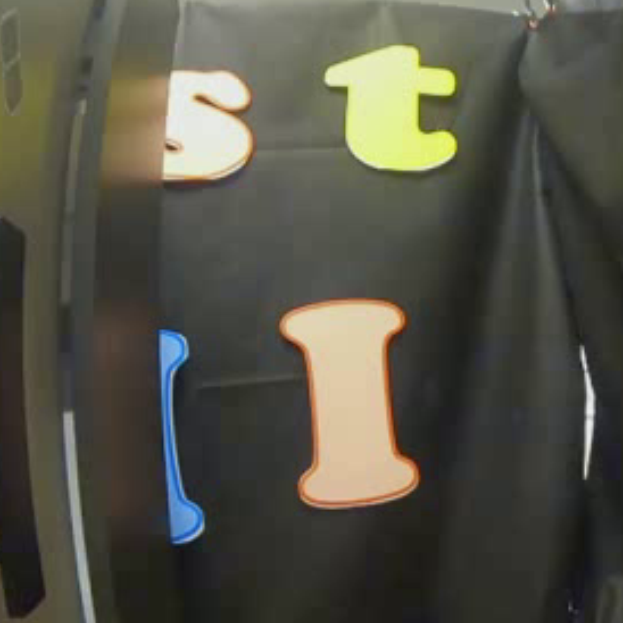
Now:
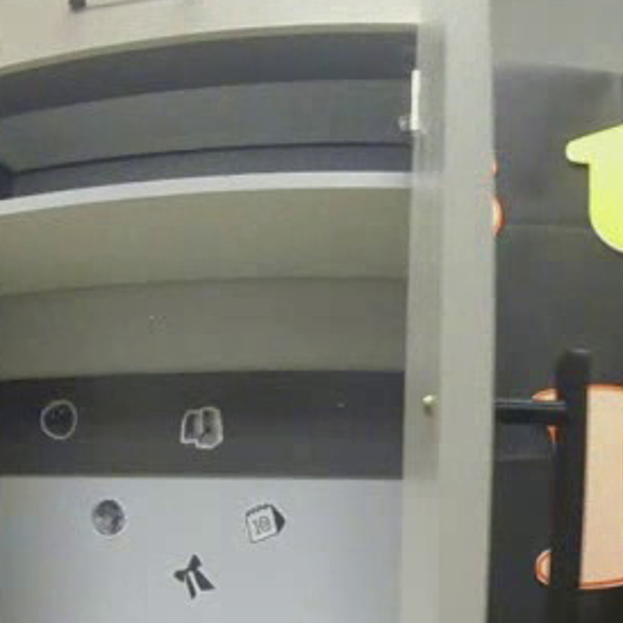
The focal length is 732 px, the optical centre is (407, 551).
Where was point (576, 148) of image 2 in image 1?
[335, 73]
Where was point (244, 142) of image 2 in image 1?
out of view
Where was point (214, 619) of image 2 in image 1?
out of view
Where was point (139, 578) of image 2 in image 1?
out of view
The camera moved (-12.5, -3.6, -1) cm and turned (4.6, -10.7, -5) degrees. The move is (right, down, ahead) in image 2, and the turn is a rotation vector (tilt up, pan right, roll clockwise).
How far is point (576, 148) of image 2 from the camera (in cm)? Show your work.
Match in image 1: (335, 73)
Lens distortion: too large to triangulate
Depth by eye ≈ 91.1 cm
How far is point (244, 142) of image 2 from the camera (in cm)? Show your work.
Match in image 1: out of view, so can't triangulate
Depth by eye ≈ 59.5 cm
